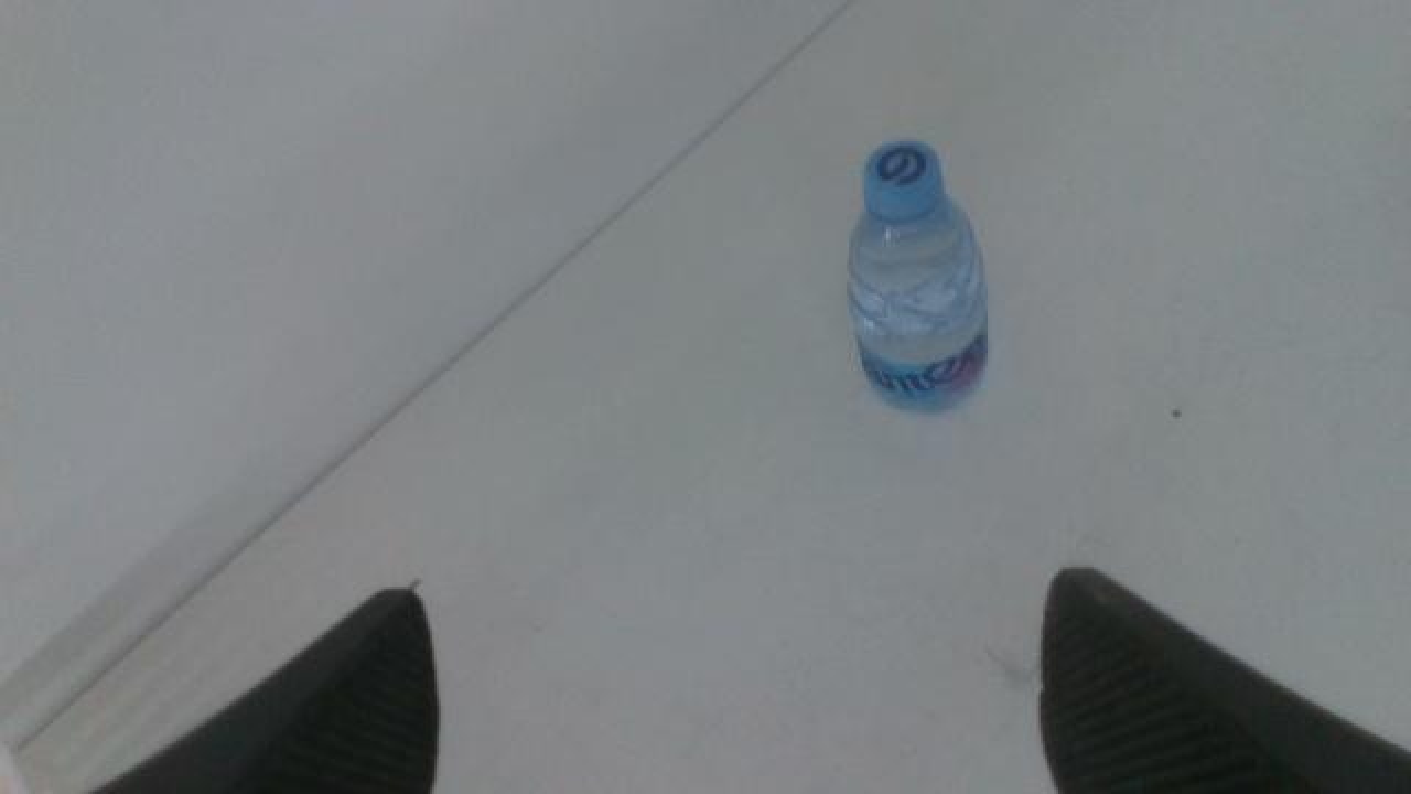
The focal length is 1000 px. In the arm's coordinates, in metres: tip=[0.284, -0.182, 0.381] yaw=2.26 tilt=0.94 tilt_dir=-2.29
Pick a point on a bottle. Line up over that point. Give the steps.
Bottle: at (913, 256)
Going straight down, the gripper lands: below the image
Gap right in the image ≈ 0.033 m
Gap up in the image ≈ 0.228 m
Image right, in the arm's axes = (cos(yaw), sin(yaw)) = (cos(2.26), sin(2.26)) = (-0.636, 0.772)
Image up, in the arm's axes = (-sin(yaw), cos(yaw)) = (-0.772, -0.636)
Move = gap right · image right + gap up · image up = 0.033 · (-0.636, 0.772) + 0.228 · (-0.772, -0.636) = (-0.197, -0.120) m
New position = tip + move = (0.284, -0.182) + (-0.197, -0.120) = (0.087, -0.302) m
Distance to move = √((-0.197)² + (-0.120)²) = 0.231 m
Lined up to begin with (within 0.02 m)? 0.231 ≥ 0.02, so no
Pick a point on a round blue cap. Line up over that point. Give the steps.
Round blue cap: at (905, 188)
Going straight down, the gripper lands: below the image
Gap right in the image ≈ 0.034 m
Gap up in the image ≈ 0.241 m
Image right, in the arm's axes = (cos(yaw), sin(yaw)) = (cos(2.26), sin(2.26)) = (-0.636, 0.772)
Image up, in the arm's axes = (-sin(yaw), cos(yaw)) = (-0.772, -0.636)
Move = gap right · image right + gap up · image up = 0.034 · (-0.636, 0.772) + 0.241 · (-0.772, -0.636) = (-0.208, -0.127) m
New position = tip + move = (0.284, -0.182) + (-0.208, -0.127) = (0.076, -0.309) m
Distance to move = √((-0.208)² + (-0.127)²) = 0.244 m
Lined up to begin with (within 0.02 m)? 0.244 ≥ 0.02, so no
